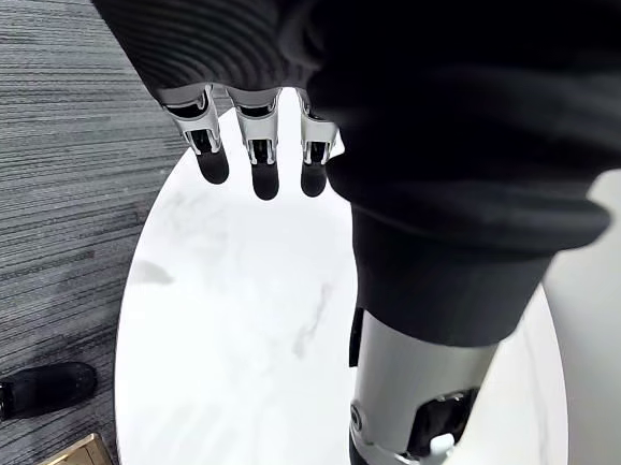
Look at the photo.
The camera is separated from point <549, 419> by 490 millimeters.
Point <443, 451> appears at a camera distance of 83 millimeters.
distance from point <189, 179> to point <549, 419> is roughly 622 millimeters
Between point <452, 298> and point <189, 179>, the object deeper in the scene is point <189, 179>.
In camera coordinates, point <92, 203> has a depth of 665 millimeters.
